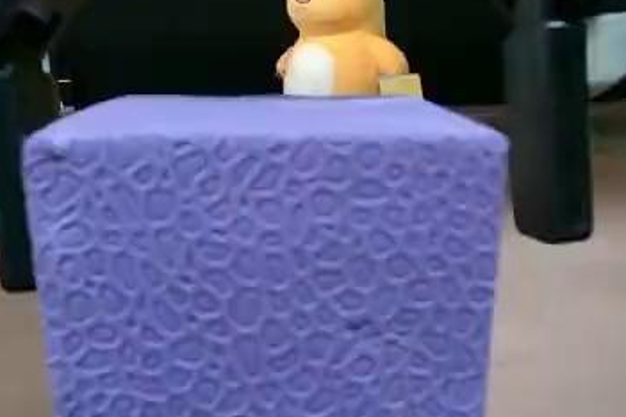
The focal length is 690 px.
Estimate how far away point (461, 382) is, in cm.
8.9
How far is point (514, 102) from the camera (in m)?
0.138
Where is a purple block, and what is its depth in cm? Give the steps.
Position in the image: (270, 269)
Edges: (45, 330), (491, 314)
Span in the image = √((491 - 45)² + (330 - 314)²) = 446 px
Actual span ≈ 5.5 cm
Depth = focal length × actual span / span in the image = 690 × 5.5 / 446 = 8.5 cm
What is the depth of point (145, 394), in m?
0.087
